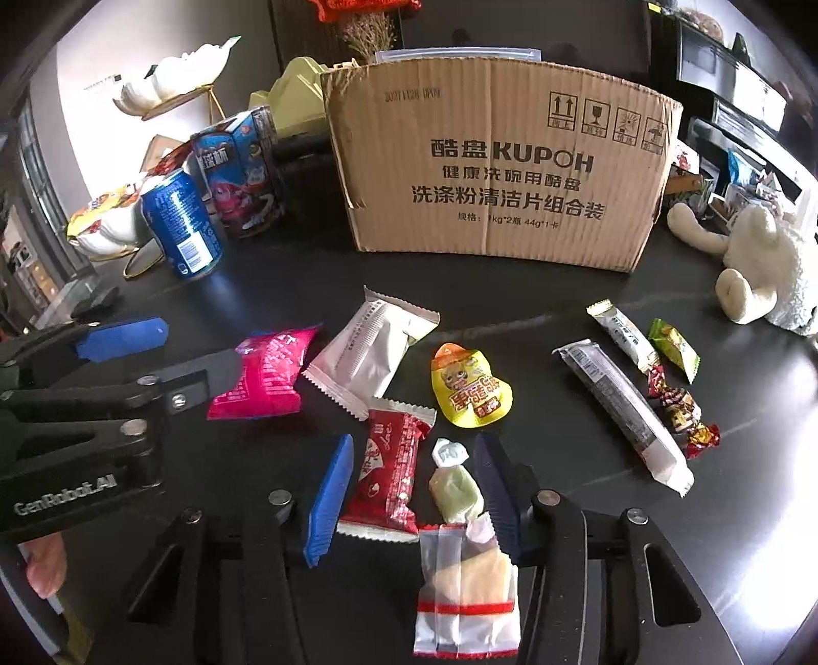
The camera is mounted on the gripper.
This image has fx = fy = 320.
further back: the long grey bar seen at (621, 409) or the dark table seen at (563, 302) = dark table
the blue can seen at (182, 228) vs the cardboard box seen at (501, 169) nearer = cardboard box
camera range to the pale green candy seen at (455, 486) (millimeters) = 124
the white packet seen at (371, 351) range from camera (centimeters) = 17
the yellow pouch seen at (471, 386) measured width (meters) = 0.03
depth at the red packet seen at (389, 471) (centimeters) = 12
